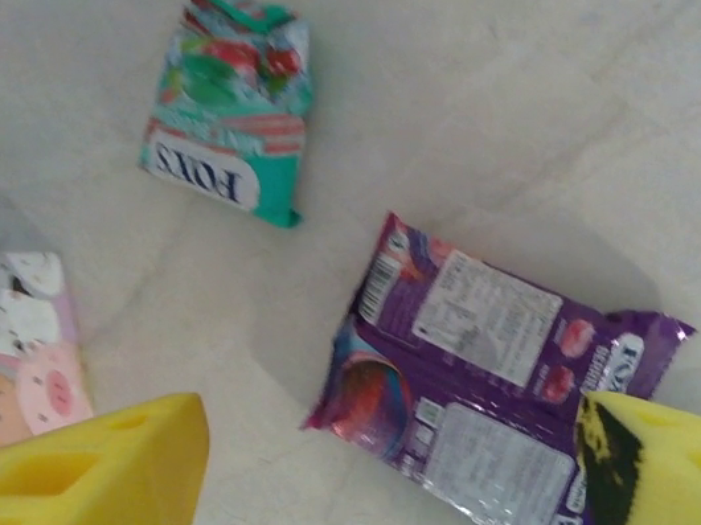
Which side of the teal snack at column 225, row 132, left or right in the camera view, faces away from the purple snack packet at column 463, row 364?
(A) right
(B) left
B
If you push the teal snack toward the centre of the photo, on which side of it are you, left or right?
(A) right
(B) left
B
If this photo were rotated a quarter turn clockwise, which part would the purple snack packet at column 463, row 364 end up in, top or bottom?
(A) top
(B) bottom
B
